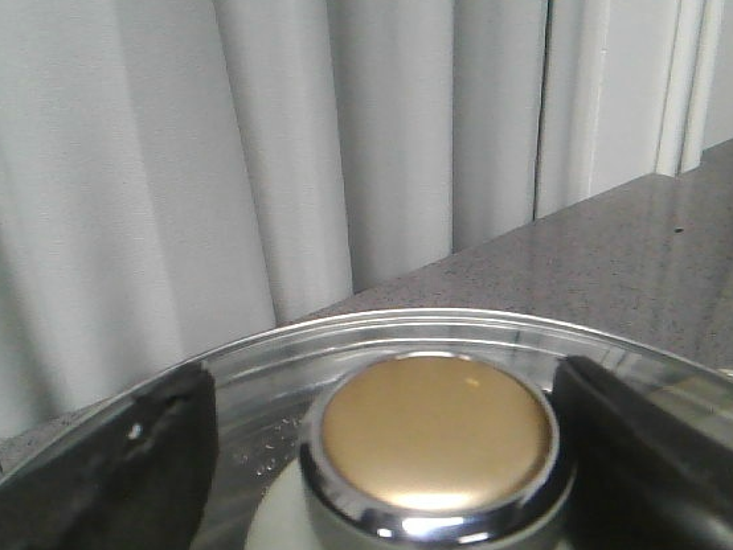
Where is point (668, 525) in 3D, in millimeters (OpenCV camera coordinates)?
(34, 29, 76)

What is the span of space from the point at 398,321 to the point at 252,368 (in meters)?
0.054

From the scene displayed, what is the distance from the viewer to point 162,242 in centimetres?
41.7

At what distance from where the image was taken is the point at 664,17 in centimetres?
63.7

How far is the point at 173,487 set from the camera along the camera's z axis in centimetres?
9.3

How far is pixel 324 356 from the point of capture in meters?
0.229

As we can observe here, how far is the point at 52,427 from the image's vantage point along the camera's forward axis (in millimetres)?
397

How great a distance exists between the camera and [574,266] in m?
0.552

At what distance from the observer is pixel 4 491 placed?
68 mm

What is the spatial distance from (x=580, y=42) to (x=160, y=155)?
1.357 ft

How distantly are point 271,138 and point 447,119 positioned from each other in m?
0.156

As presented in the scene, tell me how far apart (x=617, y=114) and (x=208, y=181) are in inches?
17.37

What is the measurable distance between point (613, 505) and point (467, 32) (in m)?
0.512

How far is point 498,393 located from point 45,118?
1.112ft

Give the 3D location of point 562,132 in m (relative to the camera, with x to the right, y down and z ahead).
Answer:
(0.194, -0.141, 0.639)

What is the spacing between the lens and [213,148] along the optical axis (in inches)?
16.18

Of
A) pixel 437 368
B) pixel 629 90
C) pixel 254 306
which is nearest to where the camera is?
pixel 437 368

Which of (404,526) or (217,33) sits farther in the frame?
(217,33)

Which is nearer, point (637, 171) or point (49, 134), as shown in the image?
point (49, 134)

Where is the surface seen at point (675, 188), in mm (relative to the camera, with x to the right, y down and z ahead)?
(330, -93, 693)

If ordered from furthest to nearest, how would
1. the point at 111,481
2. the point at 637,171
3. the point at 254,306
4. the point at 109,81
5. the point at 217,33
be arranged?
the point at 637,171 → the point at 254,306 → the point at 217,33 → the point at 109,81 → the point at 111,481

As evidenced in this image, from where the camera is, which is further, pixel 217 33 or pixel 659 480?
pixel 217 33

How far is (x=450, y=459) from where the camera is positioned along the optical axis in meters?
0.087
